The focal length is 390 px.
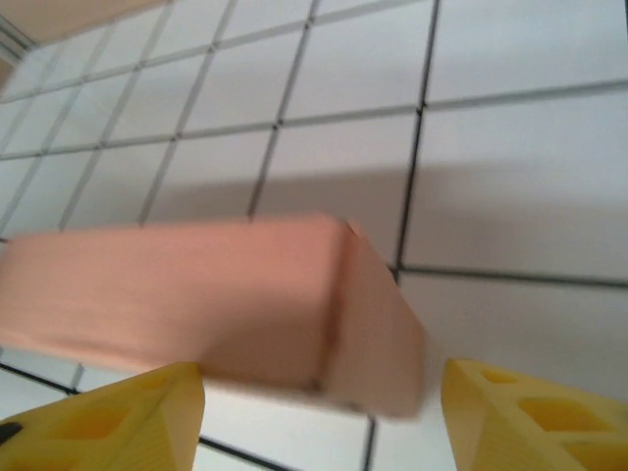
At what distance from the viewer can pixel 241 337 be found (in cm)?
9.1

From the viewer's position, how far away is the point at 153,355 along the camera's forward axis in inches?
3.92

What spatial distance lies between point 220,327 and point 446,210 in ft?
0.454

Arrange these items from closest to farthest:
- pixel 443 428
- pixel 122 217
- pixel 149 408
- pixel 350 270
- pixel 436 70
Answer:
pixel 149 408, pixel 350 270, pixel 443 428, pixel 436 70, pixel 122 217

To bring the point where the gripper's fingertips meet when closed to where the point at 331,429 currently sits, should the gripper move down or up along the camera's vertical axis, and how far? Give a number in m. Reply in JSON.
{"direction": "down", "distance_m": 0.051}

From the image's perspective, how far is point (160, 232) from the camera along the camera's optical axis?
11.9cm

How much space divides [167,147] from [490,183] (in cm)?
24.8

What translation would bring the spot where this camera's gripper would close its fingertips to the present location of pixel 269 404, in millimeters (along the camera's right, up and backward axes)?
(-24, -47, -97)

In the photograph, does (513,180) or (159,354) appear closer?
(159,354)

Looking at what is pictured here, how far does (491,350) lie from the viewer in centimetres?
16.0

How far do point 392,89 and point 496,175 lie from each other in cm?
9.0

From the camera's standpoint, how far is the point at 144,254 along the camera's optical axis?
0.384 feet

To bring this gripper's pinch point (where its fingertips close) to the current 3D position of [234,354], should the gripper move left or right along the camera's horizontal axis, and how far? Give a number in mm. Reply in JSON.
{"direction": "left", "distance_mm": 21}

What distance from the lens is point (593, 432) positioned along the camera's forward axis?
0.198 ft

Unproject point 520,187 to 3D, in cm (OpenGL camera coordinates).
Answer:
(9.8, 2.5, -18.3)

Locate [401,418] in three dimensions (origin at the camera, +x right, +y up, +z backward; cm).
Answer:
(3.5, -7.2, -15.5)

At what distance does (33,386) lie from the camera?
266 mm

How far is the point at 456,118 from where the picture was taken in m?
0.214

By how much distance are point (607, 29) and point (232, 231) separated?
0.731ft

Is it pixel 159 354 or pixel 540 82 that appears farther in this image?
pixel 540 82

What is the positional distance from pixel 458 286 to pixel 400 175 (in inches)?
2.77

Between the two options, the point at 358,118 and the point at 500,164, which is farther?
the point at 358,118

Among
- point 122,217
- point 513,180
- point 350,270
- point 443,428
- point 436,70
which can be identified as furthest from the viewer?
point 122,217

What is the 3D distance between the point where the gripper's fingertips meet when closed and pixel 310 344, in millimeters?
16

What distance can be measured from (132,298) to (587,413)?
0.110m

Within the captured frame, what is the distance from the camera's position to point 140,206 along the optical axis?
30.0 cm

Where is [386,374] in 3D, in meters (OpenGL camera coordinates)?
(0.022, -0.041, -0.117)
